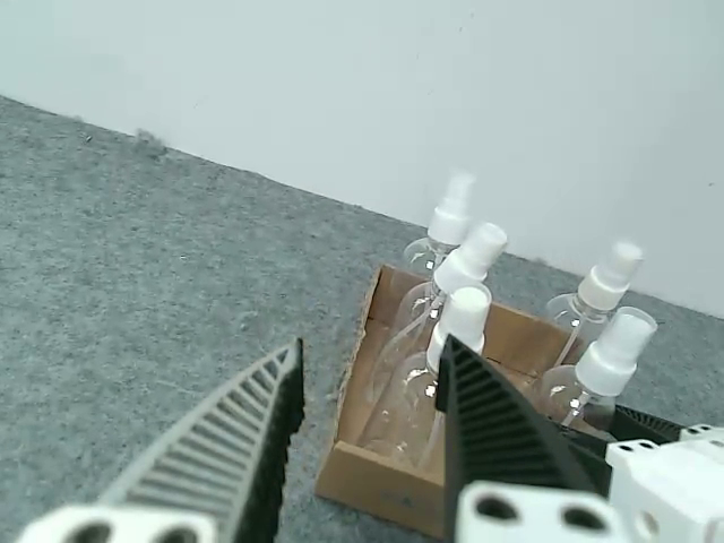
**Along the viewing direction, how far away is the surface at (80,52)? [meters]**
0.451 m

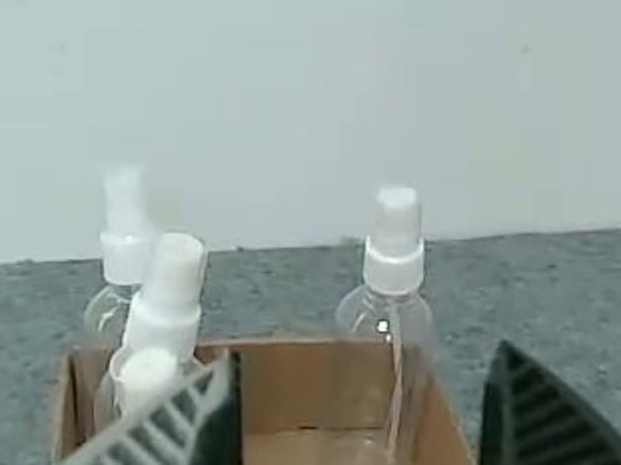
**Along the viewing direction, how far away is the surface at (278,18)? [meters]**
0.496 m

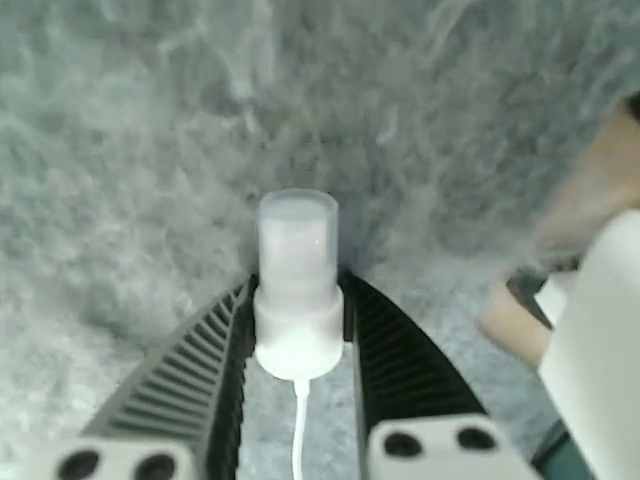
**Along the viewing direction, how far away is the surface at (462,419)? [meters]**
0.079 m

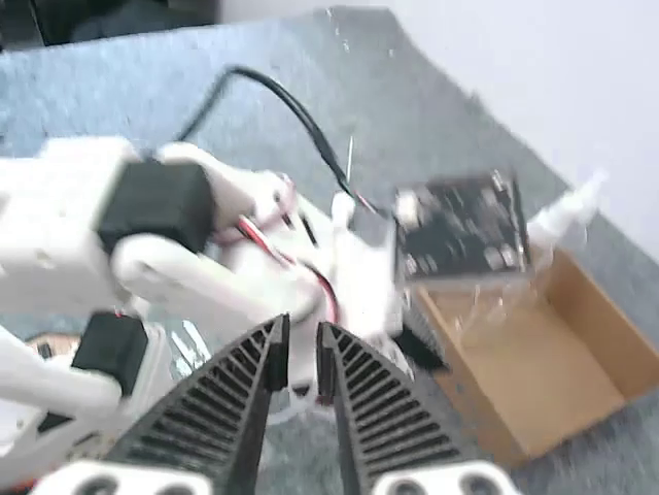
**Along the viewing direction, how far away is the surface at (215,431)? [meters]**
0.089 m

